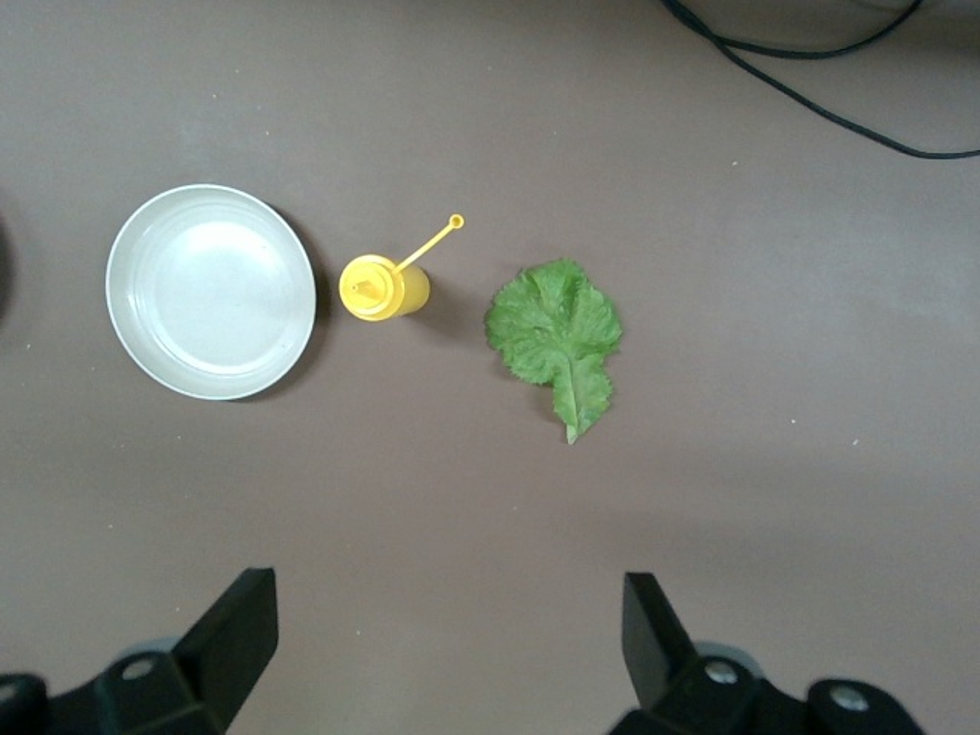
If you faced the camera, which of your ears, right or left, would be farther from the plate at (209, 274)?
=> Left
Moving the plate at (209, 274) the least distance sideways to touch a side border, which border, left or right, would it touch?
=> Left
